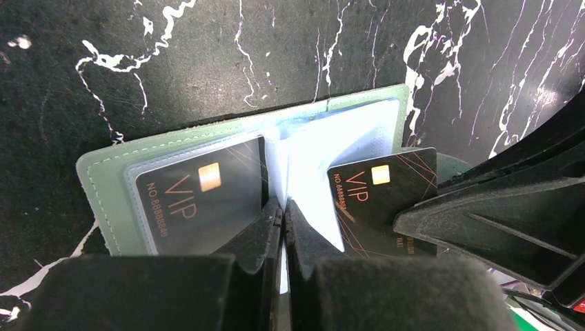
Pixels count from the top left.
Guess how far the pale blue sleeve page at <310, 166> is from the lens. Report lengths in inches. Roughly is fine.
6 inches
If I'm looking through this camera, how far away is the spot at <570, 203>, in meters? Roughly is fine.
0.14 meters
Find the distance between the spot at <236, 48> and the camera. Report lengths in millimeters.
109 millimeters
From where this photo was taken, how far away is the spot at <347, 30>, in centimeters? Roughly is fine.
13 centimeters
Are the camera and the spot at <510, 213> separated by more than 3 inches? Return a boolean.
true
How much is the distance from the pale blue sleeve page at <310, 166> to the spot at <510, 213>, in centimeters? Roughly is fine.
10 centimeters
